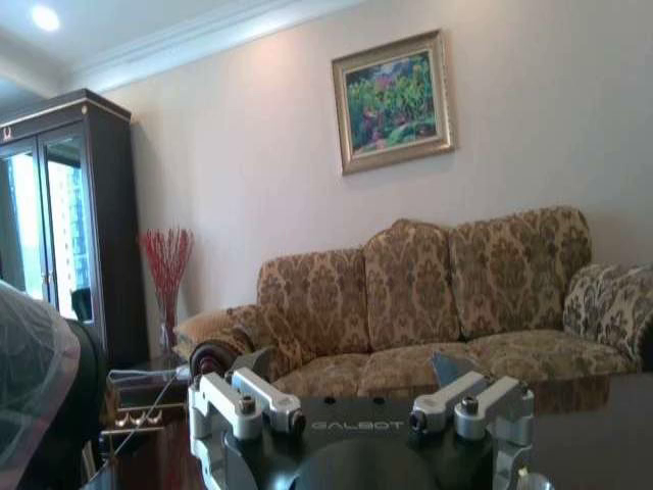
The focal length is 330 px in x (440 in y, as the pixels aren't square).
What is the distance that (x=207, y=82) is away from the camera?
274.9 cm

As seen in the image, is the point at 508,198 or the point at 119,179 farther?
the point at 119,179

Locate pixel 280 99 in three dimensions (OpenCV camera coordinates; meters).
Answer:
(-0.391, -0.891, 2.612)

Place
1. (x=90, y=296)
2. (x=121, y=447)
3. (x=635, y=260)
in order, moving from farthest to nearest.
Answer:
(x=90, y=296)
(x=635, y=260)
(x=121, y=447)

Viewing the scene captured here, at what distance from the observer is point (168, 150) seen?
9.222 ft

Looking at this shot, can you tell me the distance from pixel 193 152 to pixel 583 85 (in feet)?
9.414

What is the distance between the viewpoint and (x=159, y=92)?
284.5 centimetres

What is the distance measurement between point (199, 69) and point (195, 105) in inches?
8.95

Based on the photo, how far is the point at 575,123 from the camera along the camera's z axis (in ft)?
7.099

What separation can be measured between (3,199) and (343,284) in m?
2.803

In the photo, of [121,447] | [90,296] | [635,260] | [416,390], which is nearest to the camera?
[416,390]

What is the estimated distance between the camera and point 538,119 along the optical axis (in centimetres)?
221.5

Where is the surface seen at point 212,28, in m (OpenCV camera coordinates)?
(-0.967, -1.378, 2.730)

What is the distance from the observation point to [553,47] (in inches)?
86.67

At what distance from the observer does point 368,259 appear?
2.173m

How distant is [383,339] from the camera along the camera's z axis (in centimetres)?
203.1

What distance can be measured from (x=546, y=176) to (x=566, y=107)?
360mm

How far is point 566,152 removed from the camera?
217.2 centimetres

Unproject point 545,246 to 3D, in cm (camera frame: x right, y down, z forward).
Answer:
(123.1, -1.6, 188.1)

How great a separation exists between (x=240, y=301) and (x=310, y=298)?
72.2cm

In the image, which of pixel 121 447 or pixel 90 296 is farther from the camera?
pixel 90 296

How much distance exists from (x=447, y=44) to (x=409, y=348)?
1.633 metres

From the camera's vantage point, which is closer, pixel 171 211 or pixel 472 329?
pixel 472 329
